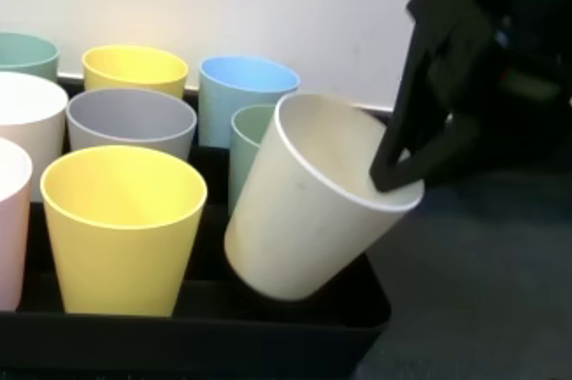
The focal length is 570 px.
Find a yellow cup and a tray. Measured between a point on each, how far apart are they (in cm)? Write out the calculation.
Yellow cup: at (121, 191), depth ≈ 30.4 cm
Tray: at (235, 333), depth ≈ 27.6 cm
Offset in the image plane ≈ 9.3 cm
Depth offset = 30.4 - 27.6 = 2.8 cm
Straight-line distance = √(offset in the image plane² + depth offset²) = √(9.3² + 2.8²) = 9.7 cm
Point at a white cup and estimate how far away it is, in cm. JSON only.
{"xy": [0, 104], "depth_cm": 36.5}
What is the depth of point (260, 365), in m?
0.29
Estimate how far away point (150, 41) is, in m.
0.51
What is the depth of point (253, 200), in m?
0.27
